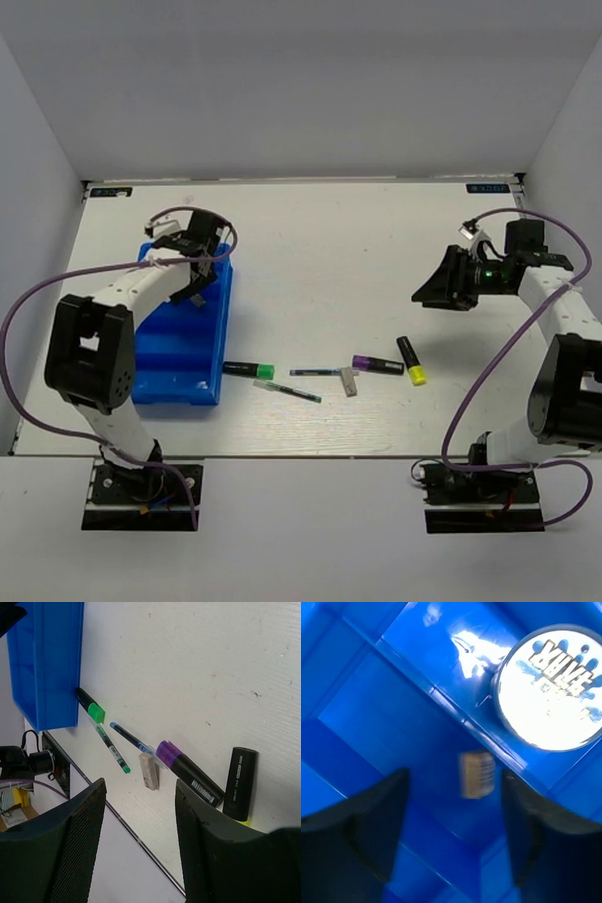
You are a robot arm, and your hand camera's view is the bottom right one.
the bright blue rectangular plastic tray seen at (341,668) lateral displacement from the fingertips = left by 81 mm
the bright blue rectangular plastic tray seen at (341,668) approach depth from the fingertips = 75 mm
